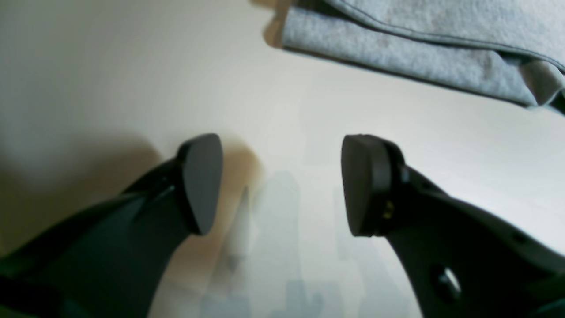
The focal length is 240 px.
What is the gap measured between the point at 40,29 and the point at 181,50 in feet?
0.399

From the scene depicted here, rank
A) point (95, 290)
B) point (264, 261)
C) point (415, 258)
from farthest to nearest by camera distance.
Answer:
1. point (264, 261)
2. point (415, 258)
3. point (95, 290)

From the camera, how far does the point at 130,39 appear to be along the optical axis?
0.630ft

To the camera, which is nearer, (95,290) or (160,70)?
(95,290)

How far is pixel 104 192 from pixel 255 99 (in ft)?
0.421

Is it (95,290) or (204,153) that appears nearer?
(95,290)

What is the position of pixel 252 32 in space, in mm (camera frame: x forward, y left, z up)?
(192, 28, 103)

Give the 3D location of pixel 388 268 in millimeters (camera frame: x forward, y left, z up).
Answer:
(160, -68, -71)

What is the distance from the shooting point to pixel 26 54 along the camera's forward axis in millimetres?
190

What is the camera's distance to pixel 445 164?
17.3cm

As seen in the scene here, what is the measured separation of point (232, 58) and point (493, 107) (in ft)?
0.670

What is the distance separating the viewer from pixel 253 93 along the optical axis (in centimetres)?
18.4

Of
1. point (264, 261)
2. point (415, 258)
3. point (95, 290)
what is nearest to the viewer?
point (95, 290)

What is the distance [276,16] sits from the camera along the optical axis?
0.194 meters

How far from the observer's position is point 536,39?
18.0 cm

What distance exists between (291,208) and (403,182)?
0.340ft

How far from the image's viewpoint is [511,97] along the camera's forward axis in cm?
17.8

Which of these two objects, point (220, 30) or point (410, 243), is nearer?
point (410, 243)

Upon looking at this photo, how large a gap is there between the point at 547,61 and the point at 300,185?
209 millimetres

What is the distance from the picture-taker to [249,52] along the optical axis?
0.189 metres

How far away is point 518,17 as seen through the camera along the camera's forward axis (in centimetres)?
18.6

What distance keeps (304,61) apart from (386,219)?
0.146 m

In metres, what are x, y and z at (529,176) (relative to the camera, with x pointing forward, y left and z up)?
(0.171, -0.175, -0.011)
